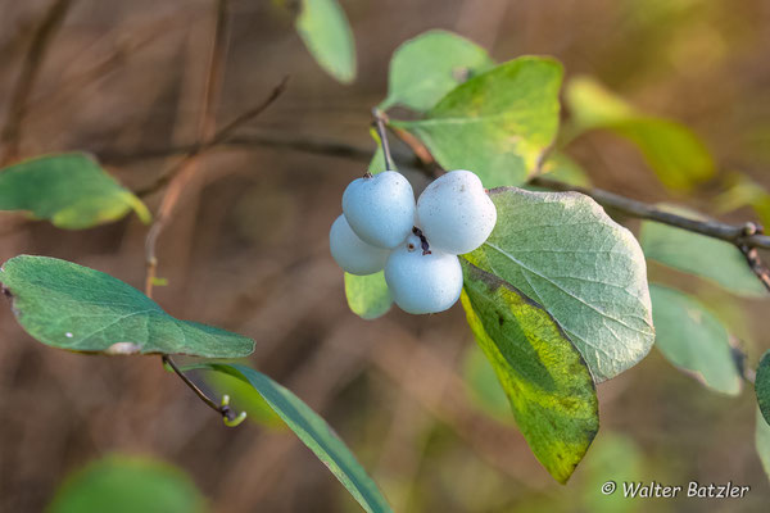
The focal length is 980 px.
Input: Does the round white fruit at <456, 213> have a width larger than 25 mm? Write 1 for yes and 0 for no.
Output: 0
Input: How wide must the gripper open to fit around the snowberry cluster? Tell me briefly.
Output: Best guess: 22 mm.
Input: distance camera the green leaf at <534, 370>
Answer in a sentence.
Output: It's roughly 134 mm from the lens.
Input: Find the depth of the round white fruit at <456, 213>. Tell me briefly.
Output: About 127 mm from the camera.
